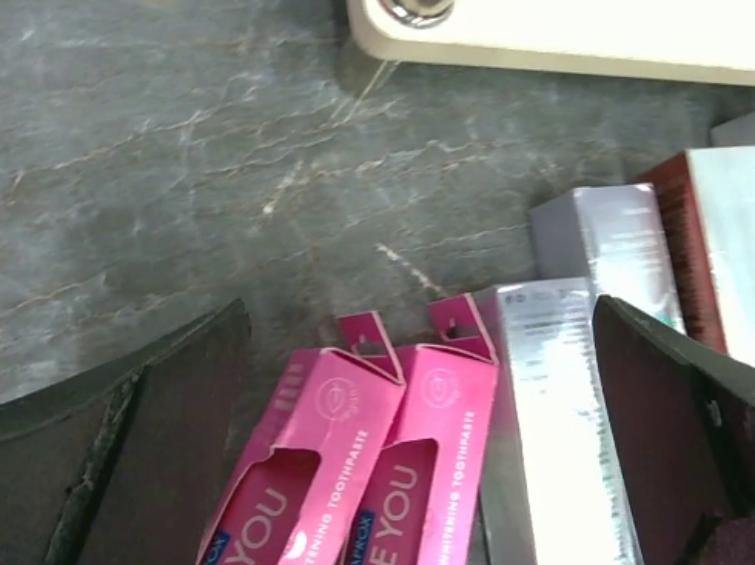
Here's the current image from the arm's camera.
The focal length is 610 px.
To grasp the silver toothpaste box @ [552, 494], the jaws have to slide right.
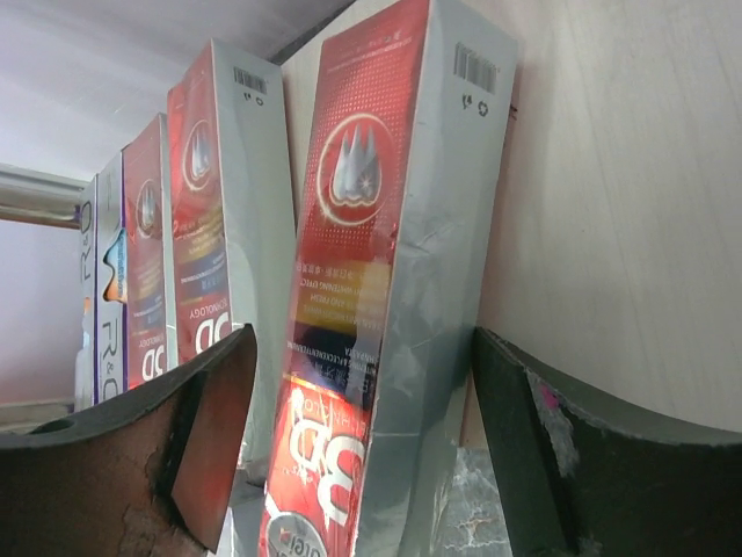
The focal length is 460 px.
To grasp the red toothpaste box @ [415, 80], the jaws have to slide right.
